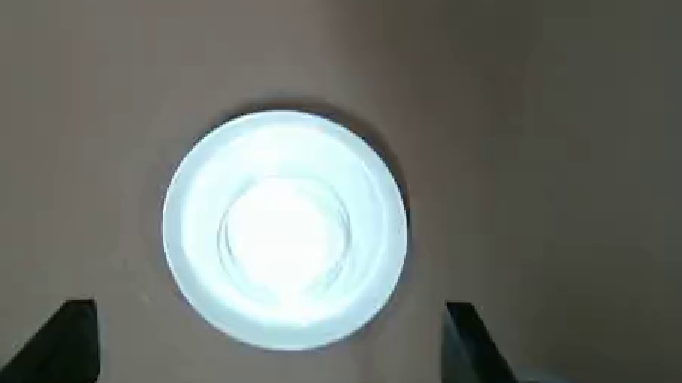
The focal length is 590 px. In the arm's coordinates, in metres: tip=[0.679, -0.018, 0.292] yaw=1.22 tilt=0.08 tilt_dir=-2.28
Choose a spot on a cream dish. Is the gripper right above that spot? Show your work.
Cream dish: pixel (285, 226)
Spot straight below the gripper: (329, 151)
Error right in the picture ≈ -0.033 m
Error up in the picture ≈ -0.060 m
Picture right, in the arm's axes = (cos(yaw), sin(yaw)) = (cos(1.22), sin(1.22)) = (0.344, 0.939)
Picture up, in the arm's axes = (-sin(yaw), cos(yaw)) = (-0.939, 0.344)
Move = error right × picture right + error up × picture up = -0.033 × (0.344, 0.939) + (-0.060) × (-0.939, 0.344) = (0.045, -0.052) m
New position = tip + move = (0.679, -0.018) + (0.045, -0.052) = (0.724, -0.070) m
Distance to move = √(0.045² + (-0.052)²) = 0.069 m
Lined up (within 0.02 m)? 0.069 ≥ 0.02, so no
